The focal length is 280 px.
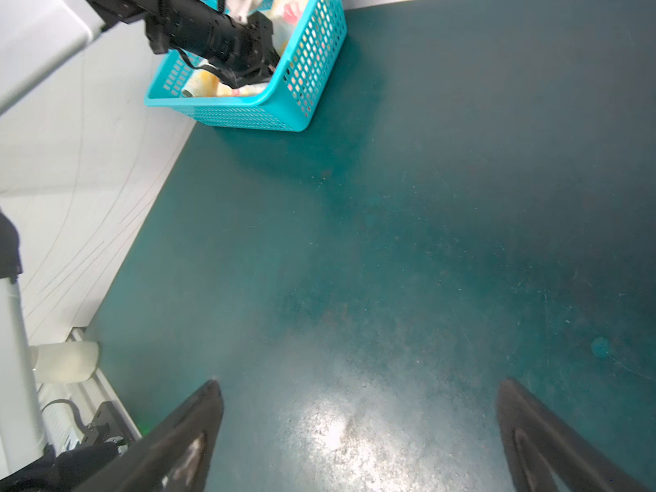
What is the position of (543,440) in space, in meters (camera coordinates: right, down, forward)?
(0.056, 0.047, 0.067)

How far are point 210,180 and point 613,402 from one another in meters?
0.60

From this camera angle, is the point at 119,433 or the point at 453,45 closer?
the point at 453,45

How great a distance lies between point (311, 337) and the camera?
332mm

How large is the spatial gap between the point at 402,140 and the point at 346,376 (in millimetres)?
275

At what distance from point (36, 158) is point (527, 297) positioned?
74.5 cm

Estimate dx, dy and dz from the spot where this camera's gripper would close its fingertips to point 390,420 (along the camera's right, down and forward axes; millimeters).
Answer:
(51, 107, 166)

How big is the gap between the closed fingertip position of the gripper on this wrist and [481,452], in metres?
0.20

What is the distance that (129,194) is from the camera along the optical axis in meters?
0.62

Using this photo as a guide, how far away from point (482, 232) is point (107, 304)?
68.0 cm

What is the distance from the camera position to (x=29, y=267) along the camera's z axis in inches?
21.57

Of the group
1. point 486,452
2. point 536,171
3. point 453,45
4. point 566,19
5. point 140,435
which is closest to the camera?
point 486,452

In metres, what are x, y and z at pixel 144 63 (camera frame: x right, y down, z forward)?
(-0.357, -0.336, 0.573)

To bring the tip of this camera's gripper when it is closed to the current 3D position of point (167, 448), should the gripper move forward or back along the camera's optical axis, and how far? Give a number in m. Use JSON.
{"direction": "back", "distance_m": 0.021}

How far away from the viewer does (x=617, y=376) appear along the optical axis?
0.19 metres

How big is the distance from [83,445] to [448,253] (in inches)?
22.55

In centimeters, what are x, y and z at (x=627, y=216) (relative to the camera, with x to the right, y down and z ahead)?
(25.4, -2.3, 20.8)

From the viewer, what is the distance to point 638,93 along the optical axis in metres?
0.23

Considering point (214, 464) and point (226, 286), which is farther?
point (226, 286)

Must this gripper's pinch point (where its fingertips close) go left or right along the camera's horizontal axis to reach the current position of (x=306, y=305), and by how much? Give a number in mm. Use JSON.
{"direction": "left", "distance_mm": 33}

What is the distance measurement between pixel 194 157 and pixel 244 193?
20.7cm

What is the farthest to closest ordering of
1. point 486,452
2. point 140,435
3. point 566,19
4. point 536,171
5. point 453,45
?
point 140,435 → point 453,45 → point 566,19 → point 536,171 → point 486,452

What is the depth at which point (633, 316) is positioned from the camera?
0.624 feet

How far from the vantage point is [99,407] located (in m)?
0.48

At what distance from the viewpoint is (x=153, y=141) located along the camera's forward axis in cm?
62.1

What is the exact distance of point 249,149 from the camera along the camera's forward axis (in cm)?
51.2

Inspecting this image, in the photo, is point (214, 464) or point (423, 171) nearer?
point (423, 171)
